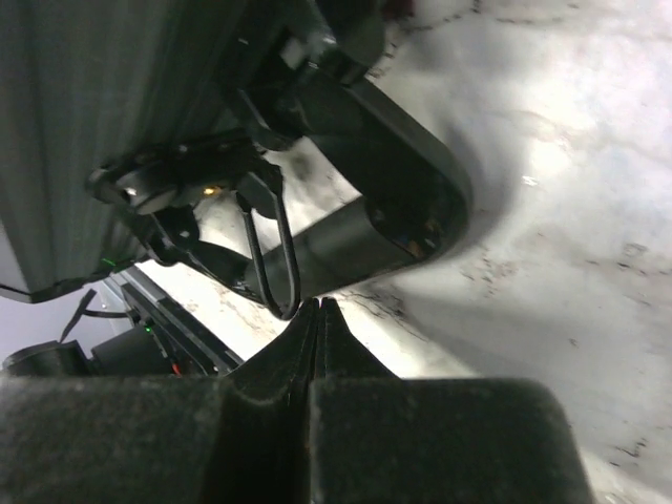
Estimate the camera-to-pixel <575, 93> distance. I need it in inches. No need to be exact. 3
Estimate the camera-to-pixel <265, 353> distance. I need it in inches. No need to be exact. 4
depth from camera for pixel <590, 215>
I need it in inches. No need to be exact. 4
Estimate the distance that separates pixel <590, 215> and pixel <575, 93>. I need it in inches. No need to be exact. 1
